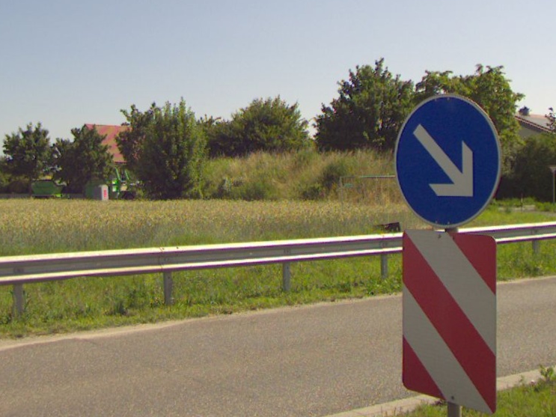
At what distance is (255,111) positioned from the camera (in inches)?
2516

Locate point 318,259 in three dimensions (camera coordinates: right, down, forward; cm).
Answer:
(64, 82, 1299)

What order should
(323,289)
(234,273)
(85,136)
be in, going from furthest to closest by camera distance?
(85,136) > (234,273) > (323,289)

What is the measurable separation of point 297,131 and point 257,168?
1560 cm

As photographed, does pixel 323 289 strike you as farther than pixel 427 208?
Yes

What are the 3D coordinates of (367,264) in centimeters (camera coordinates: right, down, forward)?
(123, 76, 1105)

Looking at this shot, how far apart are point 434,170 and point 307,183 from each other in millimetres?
38932

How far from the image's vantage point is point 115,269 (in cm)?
1053

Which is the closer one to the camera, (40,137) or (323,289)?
(323,289)

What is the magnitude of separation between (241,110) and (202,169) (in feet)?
33.9

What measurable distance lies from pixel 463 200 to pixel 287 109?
61.1 m

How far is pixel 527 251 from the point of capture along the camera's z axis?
13424 mm

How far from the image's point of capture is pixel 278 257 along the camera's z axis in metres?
12.7

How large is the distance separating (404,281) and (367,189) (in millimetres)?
27695

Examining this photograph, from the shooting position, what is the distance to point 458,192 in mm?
3512

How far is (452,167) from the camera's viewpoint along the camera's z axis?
362cm

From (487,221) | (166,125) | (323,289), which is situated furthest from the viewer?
(166,125)

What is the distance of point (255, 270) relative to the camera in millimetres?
10323

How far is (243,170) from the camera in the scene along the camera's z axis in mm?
50114

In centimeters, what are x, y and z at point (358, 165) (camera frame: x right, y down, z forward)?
(401, -222, 3999)

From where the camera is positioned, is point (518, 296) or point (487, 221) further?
point (518, 296)

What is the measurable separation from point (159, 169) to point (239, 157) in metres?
11.2

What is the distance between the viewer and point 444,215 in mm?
3579
